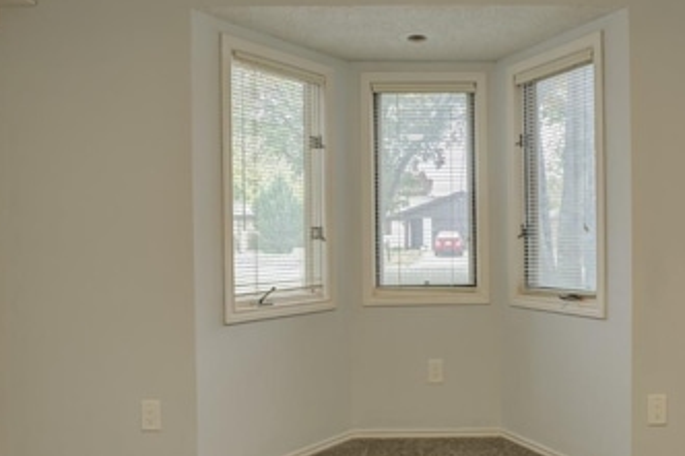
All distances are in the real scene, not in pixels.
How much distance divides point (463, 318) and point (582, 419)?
0.83 m

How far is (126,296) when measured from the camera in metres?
2.68

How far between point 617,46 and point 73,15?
2.38 meters

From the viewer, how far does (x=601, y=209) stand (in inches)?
101

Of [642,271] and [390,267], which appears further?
[390,267]

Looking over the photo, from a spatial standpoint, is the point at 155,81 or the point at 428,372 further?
the point at 428,372

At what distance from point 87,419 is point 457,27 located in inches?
94.9

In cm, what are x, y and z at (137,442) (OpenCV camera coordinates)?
(-87, 93, 268)

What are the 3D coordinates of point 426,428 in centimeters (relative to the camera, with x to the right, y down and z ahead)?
(47, 110, 321)

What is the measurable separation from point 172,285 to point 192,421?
23.4 inches

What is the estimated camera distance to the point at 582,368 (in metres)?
2.66

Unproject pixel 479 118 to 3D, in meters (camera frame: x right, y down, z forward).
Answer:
(0.78, -0.61, 3.22)

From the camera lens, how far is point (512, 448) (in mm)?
2961

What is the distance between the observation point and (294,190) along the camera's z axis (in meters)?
3.11

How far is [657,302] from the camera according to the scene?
7.88ft

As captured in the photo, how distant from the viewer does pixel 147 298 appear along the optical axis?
8.73 ft

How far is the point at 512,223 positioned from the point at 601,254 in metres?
0.61

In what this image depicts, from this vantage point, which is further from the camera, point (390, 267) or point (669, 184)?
point (390, 267)

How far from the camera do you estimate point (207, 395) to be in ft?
8.76

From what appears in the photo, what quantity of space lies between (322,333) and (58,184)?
1408mm
